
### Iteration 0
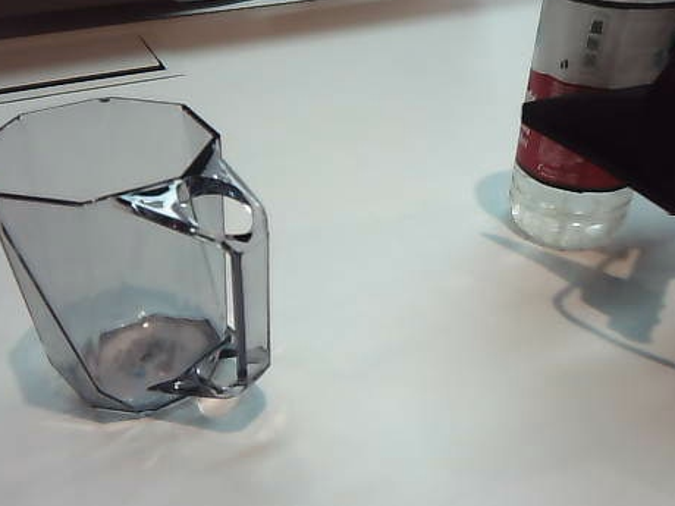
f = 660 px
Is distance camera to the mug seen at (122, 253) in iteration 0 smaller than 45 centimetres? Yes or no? Yes.
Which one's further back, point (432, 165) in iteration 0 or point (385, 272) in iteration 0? Point (432, 165) in iteration 0.

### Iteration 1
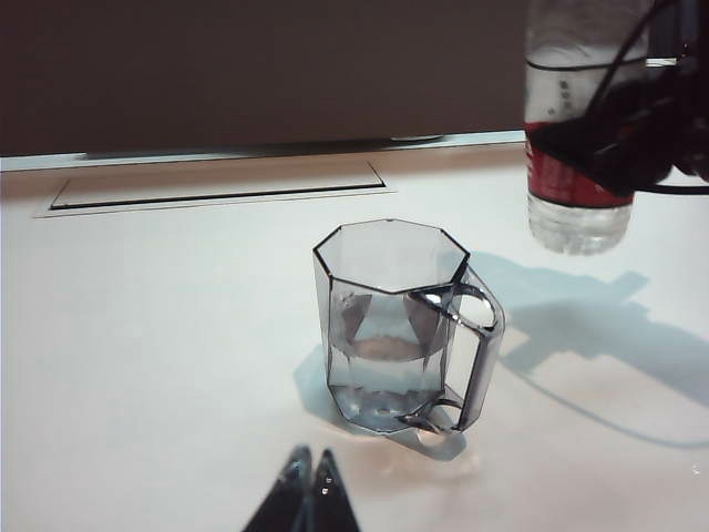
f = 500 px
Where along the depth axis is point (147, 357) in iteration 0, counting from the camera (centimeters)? 25.7 centimetres.
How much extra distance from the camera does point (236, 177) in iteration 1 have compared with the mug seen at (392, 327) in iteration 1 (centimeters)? 41.0 centimetres.
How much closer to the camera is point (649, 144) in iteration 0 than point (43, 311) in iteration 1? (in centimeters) 10.9 centimetres.
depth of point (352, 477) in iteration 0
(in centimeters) 24.8 centimetres.
